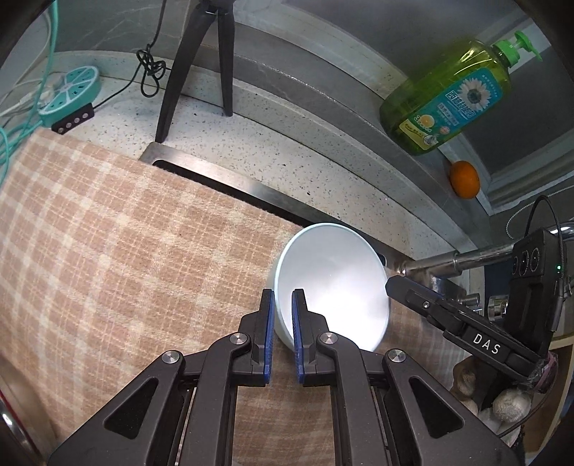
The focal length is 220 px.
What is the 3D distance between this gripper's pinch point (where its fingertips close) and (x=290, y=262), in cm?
3.2

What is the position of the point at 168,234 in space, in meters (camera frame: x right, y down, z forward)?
(-0.097, -0.003, 0.169)

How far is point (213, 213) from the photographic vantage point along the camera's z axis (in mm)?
190

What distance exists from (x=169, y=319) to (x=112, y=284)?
5.7 cm

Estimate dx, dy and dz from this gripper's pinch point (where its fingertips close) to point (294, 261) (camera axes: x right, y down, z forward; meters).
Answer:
(0.008, -0.018, 0.030)

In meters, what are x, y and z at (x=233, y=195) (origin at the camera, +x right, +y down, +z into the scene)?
(-0.054, -0.047, 0.236)

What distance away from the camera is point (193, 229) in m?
0.18

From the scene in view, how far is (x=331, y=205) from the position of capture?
0.29m

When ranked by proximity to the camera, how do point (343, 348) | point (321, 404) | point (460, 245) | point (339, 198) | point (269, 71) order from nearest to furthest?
point (343, 348)
point (321, 404)
point (269, 71)
point (339, 198)
point (460, 245)

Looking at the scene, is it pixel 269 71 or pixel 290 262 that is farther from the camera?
pixel 269 71

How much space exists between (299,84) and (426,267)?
298 mm

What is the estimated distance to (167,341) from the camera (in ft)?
0.47

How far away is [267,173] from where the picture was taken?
0.26 m

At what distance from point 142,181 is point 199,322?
0.445 feet

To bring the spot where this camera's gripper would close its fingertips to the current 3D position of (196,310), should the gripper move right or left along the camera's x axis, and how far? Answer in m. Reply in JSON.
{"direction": "left", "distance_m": 0.070}

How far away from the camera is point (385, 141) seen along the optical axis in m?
0.27

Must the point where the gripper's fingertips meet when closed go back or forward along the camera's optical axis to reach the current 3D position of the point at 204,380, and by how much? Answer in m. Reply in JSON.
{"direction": "back", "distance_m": 0.075}

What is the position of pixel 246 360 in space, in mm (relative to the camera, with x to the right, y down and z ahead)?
(-13, 45, 72)

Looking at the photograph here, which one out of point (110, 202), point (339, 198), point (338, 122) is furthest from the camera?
point (339, 198)

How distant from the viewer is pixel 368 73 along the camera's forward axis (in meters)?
0.27

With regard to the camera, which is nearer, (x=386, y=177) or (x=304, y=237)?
(x=304, y=237)

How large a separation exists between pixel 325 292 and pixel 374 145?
22.6 centimetres

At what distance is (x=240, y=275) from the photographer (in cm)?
18.6

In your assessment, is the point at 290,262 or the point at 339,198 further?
the point at 339,198

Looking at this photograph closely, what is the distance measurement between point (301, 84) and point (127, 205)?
0.773 ft

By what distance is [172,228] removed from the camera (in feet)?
0.57

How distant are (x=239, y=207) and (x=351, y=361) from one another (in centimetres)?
16.7
